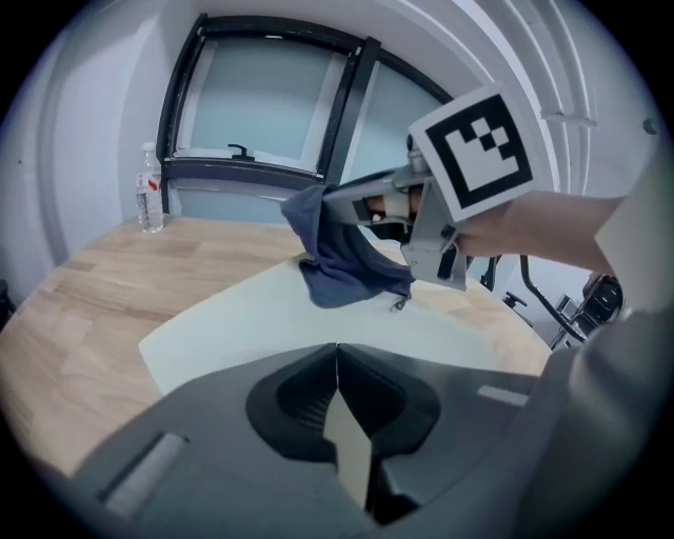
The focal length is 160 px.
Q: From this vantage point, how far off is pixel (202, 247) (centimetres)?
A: 28.9 centimetres
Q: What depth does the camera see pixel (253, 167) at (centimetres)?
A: 65.8 centimetres
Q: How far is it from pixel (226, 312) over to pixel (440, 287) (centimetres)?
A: 50.9 centimetres
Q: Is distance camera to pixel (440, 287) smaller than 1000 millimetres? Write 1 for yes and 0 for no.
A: 1
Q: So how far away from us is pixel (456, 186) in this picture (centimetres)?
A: 7.5 centimetres
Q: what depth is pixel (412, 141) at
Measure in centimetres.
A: 11.2 centimetres
